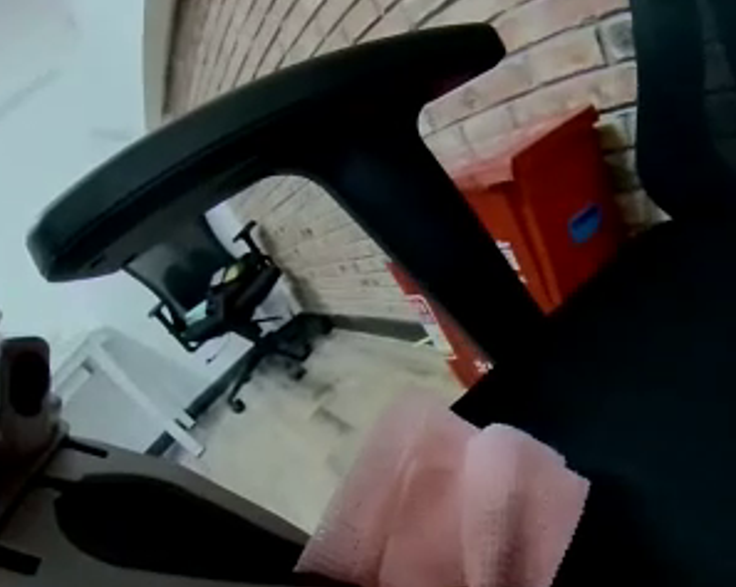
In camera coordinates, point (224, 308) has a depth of one hundred seventy-four centimetres.
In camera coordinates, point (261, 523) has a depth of eleven centimetres.
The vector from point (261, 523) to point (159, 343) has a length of two hundred forty-four centimetres.
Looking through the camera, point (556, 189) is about forty-two centimetres away.
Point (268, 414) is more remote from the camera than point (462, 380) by seventy-three centimetres.
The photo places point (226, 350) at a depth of two hundred thirty-four centimetres.
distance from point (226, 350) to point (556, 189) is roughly two hundred twenty-five centimetres
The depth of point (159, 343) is two hundred twenty-two centimetres.
